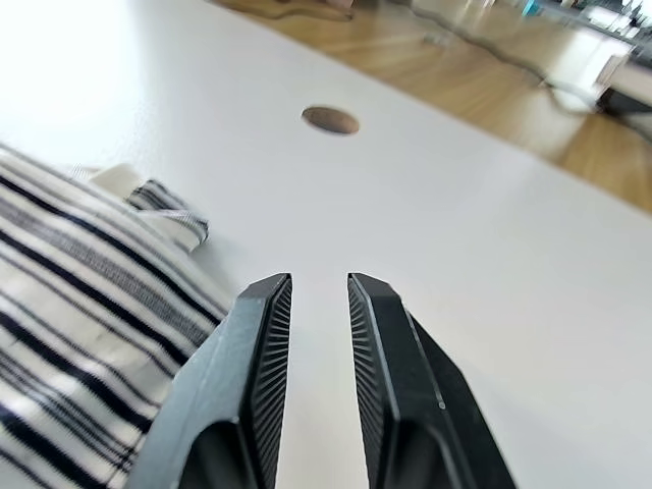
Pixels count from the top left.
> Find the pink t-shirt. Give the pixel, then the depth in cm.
There isn't a pink t-shirt in this view.
> What's the camera's distance to the T-shirt at pixel (93, 307)?
Close to 11.5 cm.
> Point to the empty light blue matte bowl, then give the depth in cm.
The camera can't see the empty light blue matte bowl from here.
